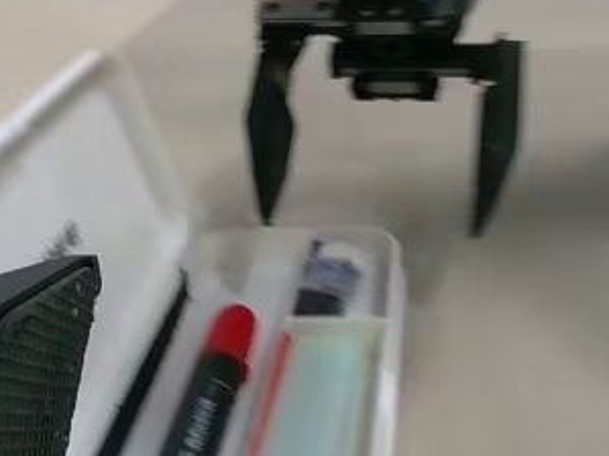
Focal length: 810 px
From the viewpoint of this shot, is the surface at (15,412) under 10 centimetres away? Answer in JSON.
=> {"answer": true}
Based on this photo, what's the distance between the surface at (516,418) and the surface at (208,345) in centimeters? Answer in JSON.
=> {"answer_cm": 11.0}
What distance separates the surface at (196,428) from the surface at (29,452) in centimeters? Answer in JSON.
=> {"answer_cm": 18.3}
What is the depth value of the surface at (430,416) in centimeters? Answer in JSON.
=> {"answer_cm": 26.5}
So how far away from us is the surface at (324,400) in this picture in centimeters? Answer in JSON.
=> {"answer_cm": 27.1}
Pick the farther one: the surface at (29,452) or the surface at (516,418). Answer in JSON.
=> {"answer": "surface at (516,418)"}
